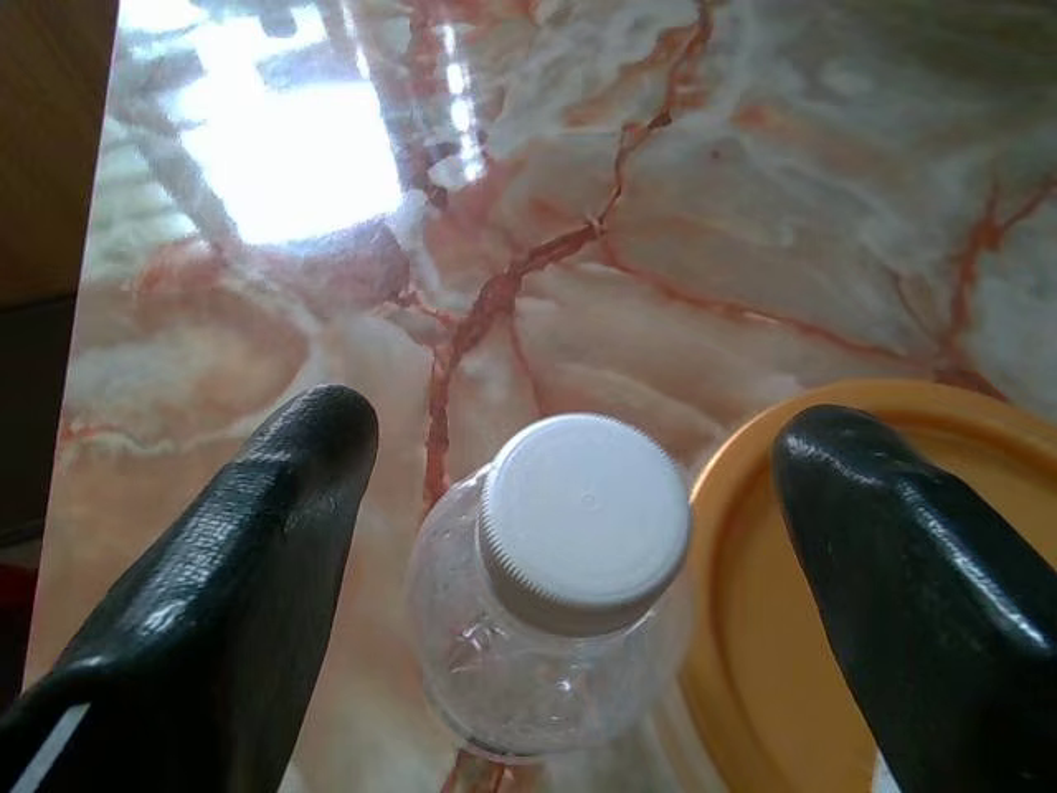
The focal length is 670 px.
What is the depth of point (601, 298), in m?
0.263
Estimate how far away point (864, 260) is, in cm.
26.8
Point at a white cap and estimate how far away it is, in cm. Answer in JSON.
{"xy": [585, 511], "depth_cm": 8.5}
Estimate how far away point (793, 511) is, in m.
0.096
